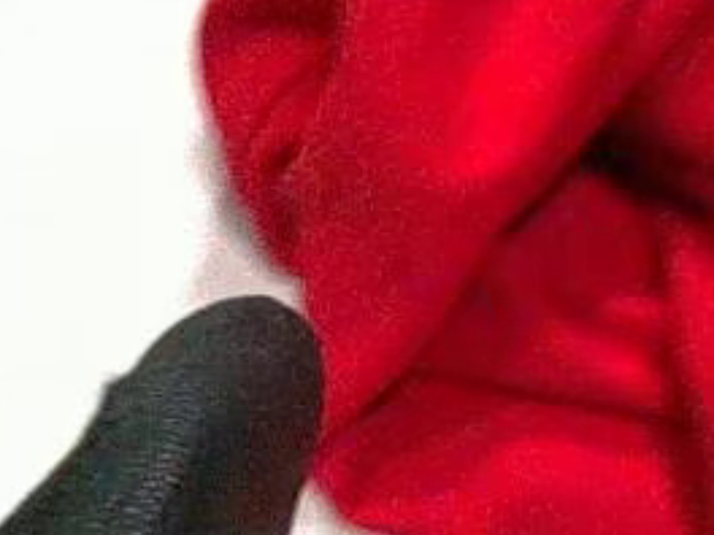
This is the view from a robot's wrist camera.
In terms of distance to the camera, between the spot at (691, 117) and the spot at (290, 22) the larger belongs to the spot at (290, 22).
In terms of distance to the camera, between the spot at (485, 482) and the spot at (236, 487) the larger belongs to the spot at (485, 482).
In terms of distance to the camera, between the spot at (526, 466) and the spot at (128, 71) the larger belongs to the spot at (128, 71).
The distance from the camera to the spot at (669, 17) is 13.1 centimetres.
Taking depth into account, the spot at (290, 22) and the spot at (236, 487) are 11.1 centimetres apart.
